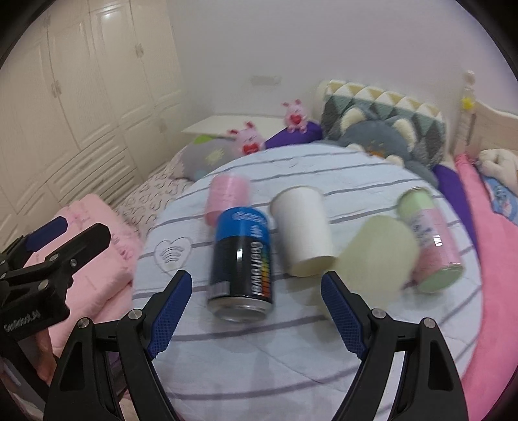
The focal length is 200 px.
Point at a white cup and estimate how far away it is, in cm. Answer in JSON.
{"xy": [303, 231], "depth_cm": 20.1}
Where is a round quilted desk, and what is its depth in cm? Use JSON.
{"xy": [291, 356], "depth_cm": 15.7}
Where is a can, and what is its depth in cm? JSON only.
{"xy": [241, 262], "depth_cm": 17.5}
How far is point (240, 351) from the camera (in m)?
0.166
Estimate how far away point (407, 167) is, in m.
0.621
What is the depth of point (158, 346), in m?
0.064
